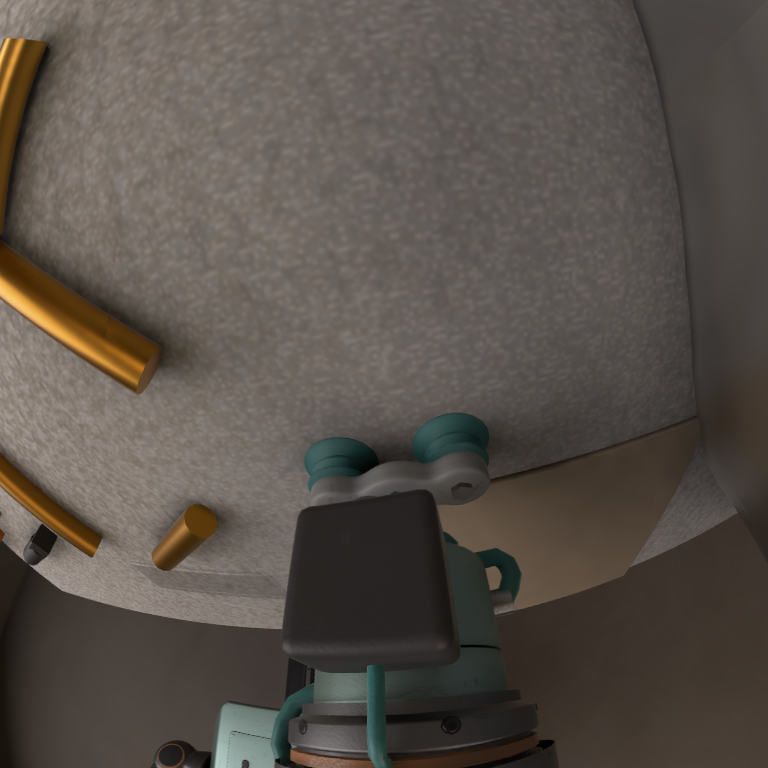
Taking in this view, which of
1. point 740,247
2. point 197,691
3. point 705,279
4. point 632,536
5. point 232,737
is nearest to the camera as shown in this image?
point 740,247

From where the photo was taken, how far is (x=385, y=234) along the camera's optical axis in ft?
0.322

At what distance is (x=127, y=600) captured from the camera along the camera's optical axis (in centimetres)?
30.4

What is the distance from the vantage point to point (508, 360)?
123 millimetres

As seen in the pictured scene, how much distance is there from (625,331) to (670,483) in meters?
0.140

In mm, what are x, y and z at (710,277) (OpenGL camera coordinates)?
(119, 39, -86)

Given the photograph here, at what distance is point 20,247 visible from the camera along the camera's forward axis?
0.084m

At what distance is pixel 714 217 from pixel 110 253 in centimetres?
20.7

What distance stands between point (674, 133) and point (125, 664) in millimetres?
1817

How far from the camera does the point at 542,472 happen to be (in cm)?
15.6

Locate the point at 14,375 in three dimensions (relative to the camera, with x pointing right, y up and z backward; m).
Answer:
(-0.203, 0.005, -0.119)

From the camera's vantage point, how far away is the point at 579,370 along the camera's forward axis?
0.415ft

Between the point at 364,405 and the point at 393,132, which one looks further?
the point at 364,405

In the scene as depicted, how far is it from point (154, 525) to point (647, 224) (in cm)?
30.1

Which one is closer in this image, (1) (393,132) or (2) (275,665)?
(1) (393,132)

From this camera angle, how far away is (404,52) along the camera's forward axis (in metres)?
0.067

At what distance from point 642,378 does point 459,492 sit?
9.8cm

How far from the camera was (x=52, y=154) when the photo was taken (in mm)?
68

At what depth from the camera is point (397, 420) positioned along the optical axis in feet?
0.452

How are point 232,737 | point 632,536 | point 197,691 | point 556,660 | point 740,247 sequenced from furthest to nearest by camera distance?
1. point 197,691
2. point 556,660
3. point 232,737
4. point 632,536
5. point 740,247

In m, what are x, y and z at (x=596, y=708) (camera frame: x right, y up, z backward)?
(0.552, -0.843, -0.524)

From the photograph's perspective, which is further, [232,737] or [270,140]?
[232,737]

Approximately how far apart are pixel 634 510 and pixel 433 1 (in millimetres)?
278
